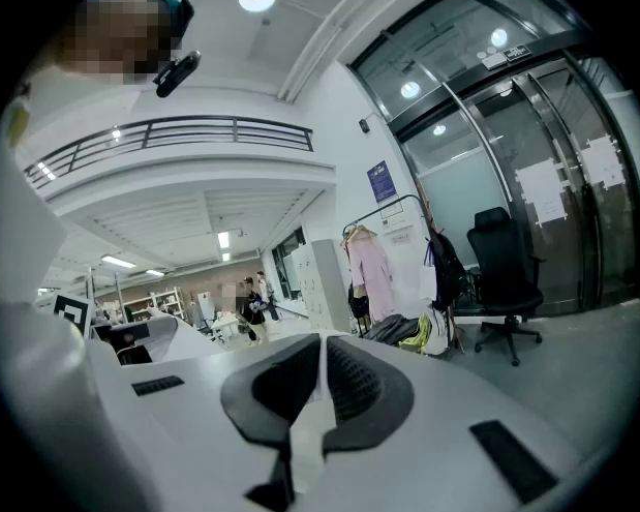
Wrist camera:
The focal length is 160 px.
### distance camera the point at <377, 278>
1668 millimeters

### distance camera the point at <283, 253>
4773 millimeters

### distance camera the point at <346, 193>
2287 millimeters

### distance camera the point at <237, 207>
2751 millimeters

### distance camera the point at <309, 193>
2930 millimeters

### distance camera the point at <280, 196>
2867 millimeters

